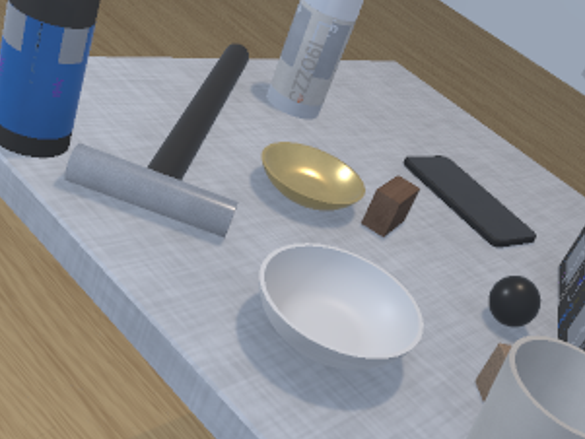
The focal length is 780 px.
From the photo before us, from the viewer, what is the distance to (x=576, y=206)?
2.753 feet

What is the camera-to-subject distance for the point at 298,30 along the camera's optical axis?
735 mm

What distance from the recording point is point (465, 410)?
48.1 centimetres

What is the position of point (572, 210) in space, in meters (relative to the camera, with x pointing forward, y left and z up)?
(0.826, -0.307, 0.011)

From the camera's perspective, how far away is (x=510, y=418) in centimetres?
34.0

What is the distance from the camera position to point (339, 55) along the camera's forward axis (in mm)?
748

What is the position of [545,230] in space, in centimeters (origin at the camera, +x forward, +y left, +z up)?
(75.7, -25.4, -1.0)

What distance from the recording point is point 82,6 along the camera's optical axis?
0.511 meters

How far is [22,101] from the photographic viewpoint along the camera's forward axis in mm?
536

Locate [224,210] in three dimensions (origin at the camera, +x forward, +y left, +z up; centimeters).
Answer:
(53.8, 4.5, 0.5)

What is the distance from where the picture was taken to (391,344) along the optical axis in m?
0.492

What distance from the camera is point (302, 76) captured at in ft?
2.453
